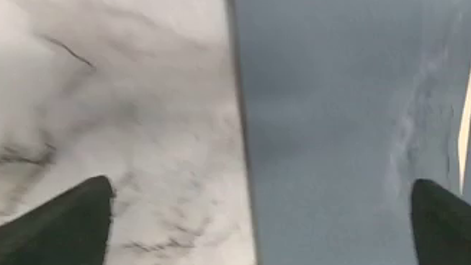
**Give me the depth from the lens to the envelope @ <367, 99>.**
Looks like 19.5 centimeters.

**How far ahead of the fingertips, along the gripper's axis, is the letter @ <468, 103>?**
Around 6.2 centimeters forward.

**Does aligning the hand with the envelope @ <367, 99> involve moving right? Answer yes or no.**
yes

